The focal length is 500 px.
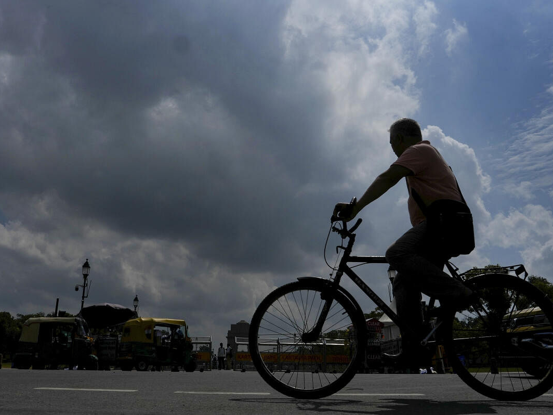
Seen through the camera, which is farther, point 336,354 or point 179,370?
point 179,370

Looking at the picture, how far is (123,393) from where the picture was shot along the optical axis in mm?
3778

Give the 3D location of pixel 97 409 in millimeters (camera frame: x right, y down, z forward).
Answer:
(-1008, 1135, 2822)

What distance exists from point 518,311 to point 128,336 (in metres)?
23.8

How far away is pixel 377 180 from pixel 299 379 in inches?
63.2

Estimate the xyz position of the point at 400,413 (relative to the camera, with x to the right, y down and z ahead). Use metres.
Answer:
(0.72, 1.19, 2.84)

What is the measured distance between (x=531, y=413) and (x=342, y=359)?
132 centimetres

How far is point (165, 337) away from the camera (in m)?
25.1

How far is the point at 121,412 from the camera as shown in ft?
8.66

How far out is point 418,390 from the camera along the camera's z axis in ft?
15.1

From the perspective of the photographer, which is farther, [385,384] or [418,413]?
[385,384]

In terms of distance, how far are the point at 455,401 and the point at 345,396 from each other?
856 mm

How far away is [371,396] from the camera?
3858 mm

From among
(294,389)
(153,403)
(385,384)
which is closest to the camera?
(153,403)

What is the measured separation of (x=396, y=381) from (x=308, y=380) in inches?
131

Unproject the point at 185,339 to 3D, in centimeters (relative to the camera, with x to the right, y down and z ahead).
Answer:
(-462, 672, 2542)

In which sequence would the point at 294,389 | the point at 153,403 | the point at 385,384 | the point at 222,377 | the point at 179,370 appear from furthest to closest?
the point at 179,370
the point at 222,377
the point at 385,384
the point at 294,389
the point at 153,403

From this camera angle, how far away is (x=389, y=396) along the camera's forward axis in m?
3.89

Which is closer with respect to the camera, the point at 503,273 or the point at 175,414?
the point at 175,414

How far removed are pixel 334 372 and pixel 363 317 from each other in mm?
462

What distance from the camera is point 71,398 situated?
339 cm

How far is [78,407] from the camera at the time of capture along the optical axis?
2.88 metres

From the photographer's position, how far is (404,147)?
4.05m
